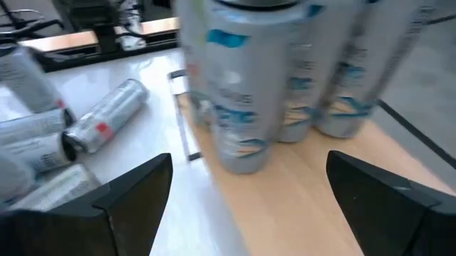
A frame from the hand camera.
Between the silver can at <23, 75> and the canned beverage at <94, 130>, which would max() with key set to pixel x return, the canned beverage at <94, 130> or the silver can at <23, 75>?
the canned beverage
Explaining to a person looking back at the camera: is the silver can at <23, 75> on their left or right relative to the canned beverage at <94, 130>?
right
